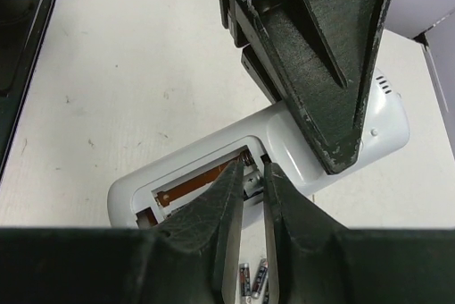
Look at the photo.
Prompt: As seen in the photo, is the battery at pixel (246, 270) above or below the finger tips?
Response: below

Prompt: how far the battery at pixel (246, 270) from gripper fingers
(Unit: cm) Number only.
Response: 26.3

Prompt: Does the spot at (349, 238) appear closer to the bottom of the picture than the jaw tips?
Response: yes

